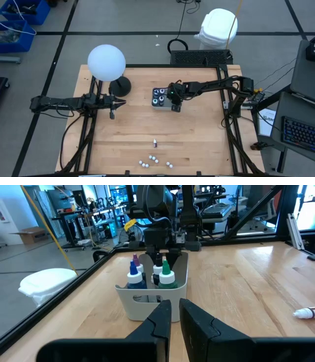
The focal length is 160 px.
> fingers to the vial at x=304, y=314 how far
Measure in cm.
29.4
